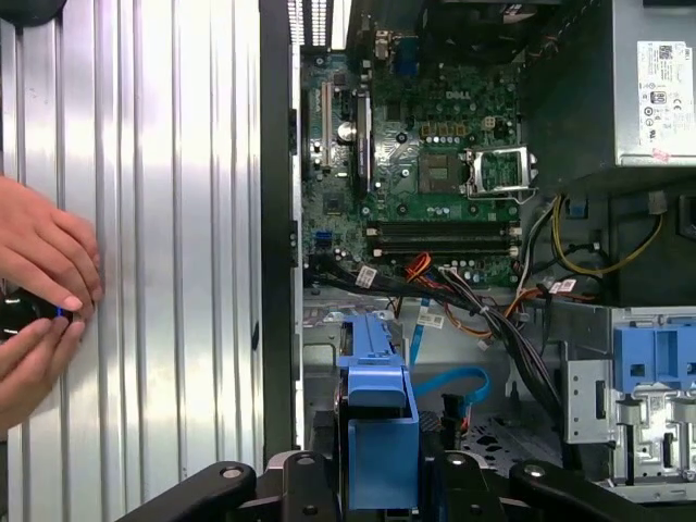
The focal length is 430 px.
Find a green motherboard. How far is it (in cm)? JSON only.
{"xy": [438, 113], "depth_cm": 45.2}
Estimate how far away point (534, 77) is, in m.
0.43
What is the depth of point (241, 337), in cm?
45.9
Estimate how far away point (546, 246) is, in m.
0.47
